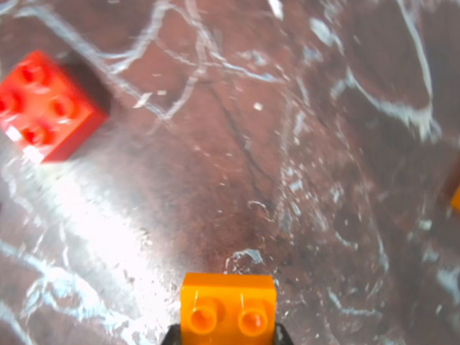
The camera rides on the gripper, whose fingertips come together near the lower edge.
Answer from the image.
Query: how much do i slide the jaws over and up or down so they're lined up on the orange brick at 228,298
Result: 1 mm to the right, 20 mm up.
